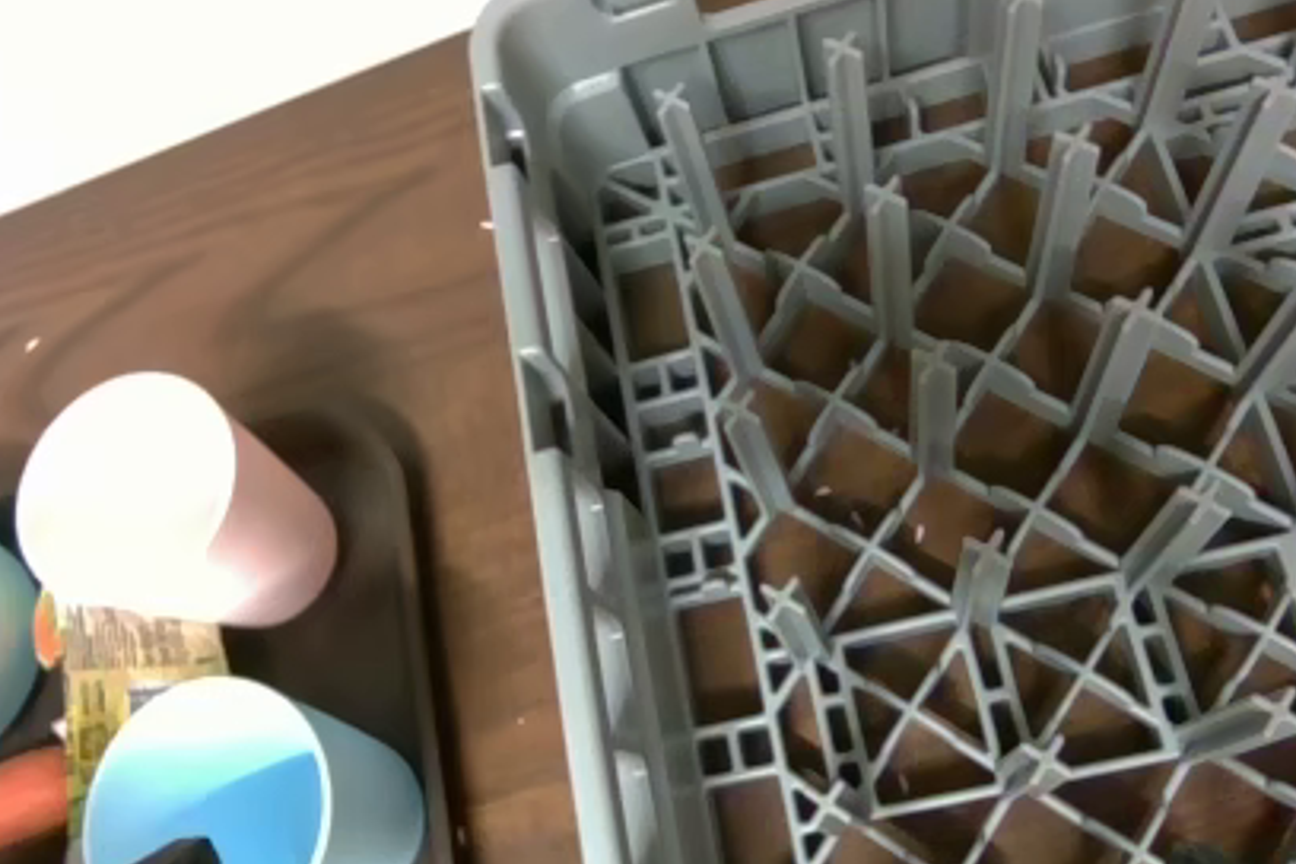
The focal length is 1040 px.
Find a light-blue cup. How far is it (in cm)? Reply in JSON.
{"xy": [239, 770], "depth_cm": 33.0}
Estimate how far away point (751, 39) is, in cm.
35.5
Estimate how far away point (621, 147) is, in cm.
38.7
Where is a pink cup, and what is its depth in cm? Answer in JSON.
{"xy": [119, 522], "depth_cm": 34.7}
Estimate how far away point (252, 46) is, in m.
0.434
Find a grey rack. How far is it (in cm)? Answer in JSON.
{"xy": [1119, 335], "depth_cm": 26.9}
